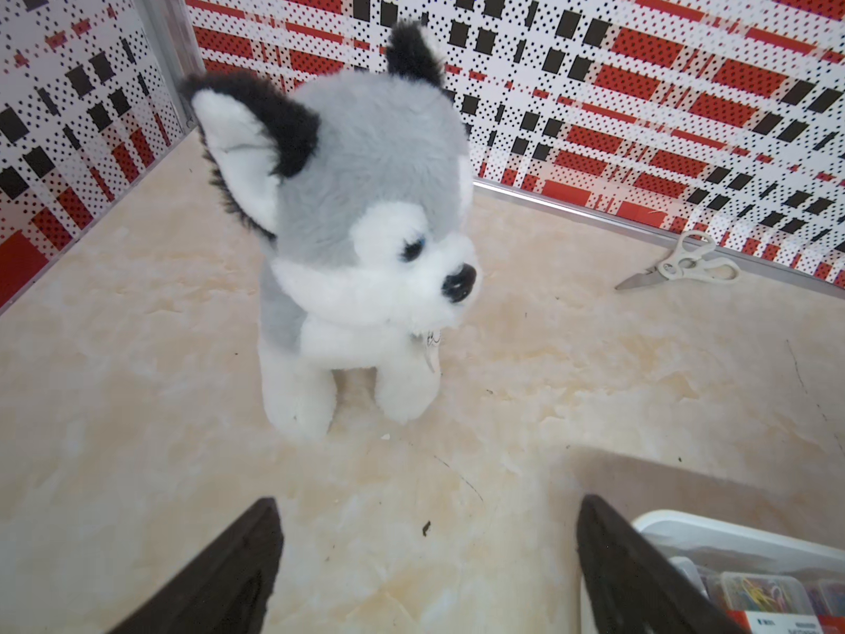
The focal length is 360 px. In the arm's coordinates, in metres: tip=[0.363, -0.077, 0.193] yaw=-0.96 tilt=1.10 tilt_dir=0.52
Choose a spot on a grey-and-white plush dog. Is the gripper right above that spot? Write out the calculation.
Grey-and-white plush dog: pixel (342, 161)
Spot straight below the gripper: (378, 559)
Gap right in the image ≈ -0.036 m
Gap up in the image ≈ 0.102 m
Image right, in the arm's axes = (cos(yaw), sin(yaw)) = (cos(-0.96), sin(-0.96)) = (0.574, -0.819)
Image up, in the arm's axes = (-sin(yaw), cos(yaw)) = (0.819, 0.574)
Move = gap right * image right + gap up * image up = -0.036 * (0.574, -0.819) + 0.102 * (0.819, 0.574) = (0.063, 0.088) m
Goal = tip + move = (0.363, -0.077) + (0.063, 0.088) = (0.426, 0.011) m
Length of the move = sqrt(0.063^2 + 0.088^2) = 0.108 m
Lined up (within 0.02 m)? 0.108 >= 0.02, so no
